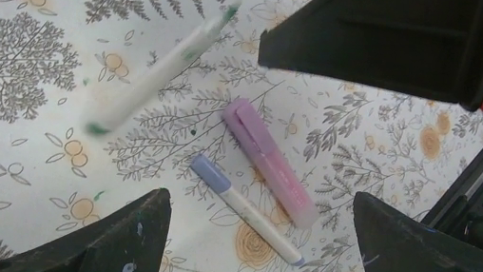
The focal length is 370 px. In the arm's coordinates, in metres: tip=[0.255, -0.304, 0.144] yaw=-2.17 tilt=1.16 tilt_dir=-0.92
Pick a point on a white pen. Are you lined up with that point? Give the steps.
White pen: pixel (207, 170)
Where the gripper would land, going straight down: (153, 207)
Offset right in the image ≈ 0.032 m
Offset up in the image ≈ 0.026 m
Image right, in the arm's axes = (cos(yaw), sin(yaw)) = (cos(-2.17), sin(-2.17)) = (-0.564, -0.826)
Image up, in the arm's axes = (-sin(yaw), cos(yaw)) = (0.826, -0.564)
Move = offset right * image right + offset up * image up = 0.032 * (-0.564, -0.826) + 0.026 * (0.826, -0.564) = (0.003, -0.041) m
New position = tip + move = (0.255, -0.304) + (0.003, -0.041) = (0.258, -0.345) m
Length of the move = sqrt(0.003^2 + (-0.041)^2) = 0.041 m
Lined up (within 0.02 m)? 0.041 >= 0.02, so no
